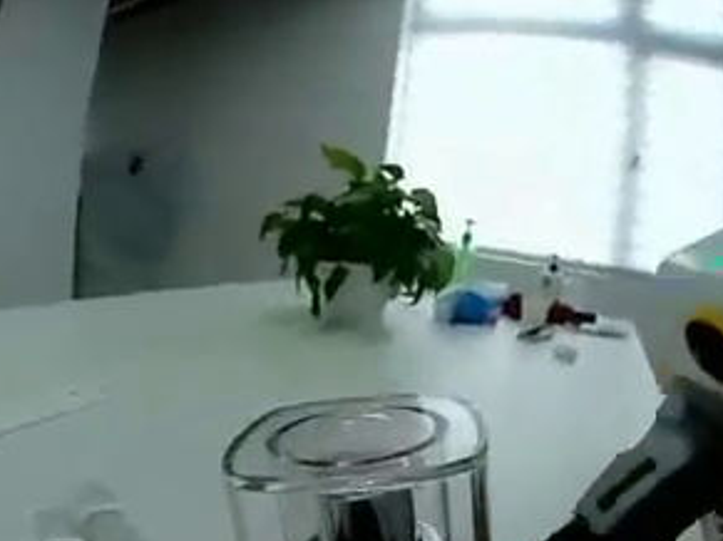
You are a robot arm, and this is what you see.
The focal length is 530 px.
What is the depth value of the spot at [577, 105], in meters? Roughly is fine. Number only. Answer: 2.34
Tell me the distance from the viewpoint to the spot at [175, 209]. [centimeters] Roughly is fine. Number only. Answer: 335
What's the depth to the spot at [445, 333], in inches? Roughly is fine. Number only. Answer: 42
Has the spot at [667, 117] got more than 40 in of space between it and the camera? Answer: yes
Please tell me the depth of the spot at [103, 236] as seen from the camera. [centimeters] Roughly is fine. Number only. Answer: 365
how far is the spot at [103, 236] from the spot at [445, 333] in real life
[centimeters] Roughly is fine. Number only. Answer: 336
